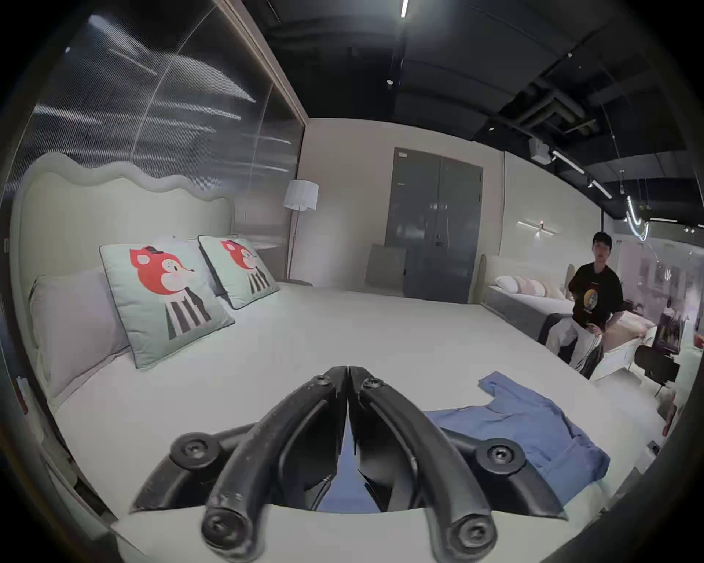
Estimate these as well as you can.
1. Next: the spot at (253,225) or the spot at (525,368), which is closer to the camera?
spot at (525,368)
2. Compute the depth difference, the spot at (412,210) minus the spot at (520,378). [cm] Just the number.
229.1
3. I need to know if the spot at (181,297) is closer than 35 cm to the camera. Yes or no?
No.
4. Find the depth of the spot at (445,313). [cm] Just the number.
113.9
5. Under 400 cm from the camera, the spot at (400,219)? Yes or no?
Yes.
6. Checking: how far is the spot at (400,219) from the spot at (520,378) (cm)? Just the number.
261.9
